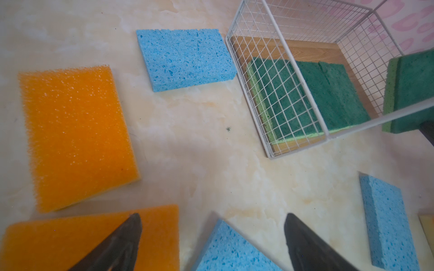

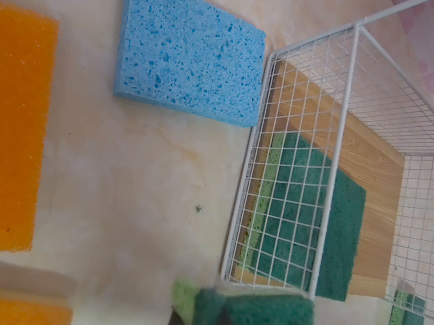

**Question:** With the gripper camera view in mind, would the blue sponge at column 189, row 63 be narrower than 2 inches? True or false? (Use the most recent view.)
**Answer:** false

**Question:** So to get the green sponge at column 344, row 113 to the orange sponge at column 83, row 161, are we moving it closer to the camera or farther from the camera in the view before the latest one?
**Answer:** closer

